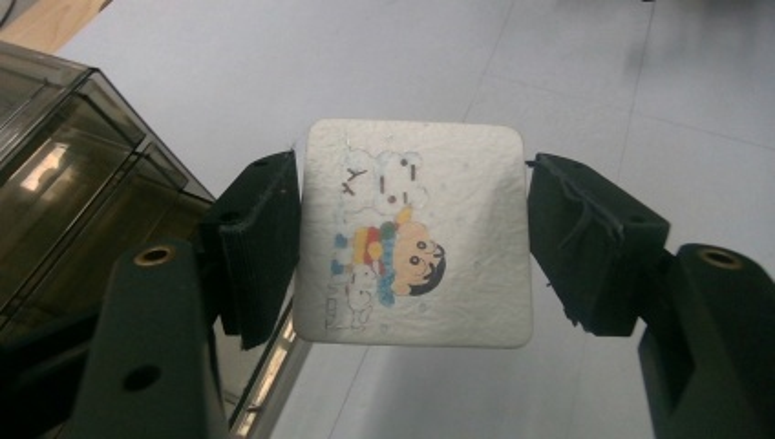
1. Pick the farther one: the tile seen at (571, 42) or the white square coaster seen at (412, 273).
The tile
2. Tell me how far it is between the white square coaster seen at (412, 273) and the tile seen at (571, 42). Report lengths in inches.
About 9.8 in
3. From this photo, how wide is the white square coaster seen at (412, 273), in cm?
About 5.4 cm
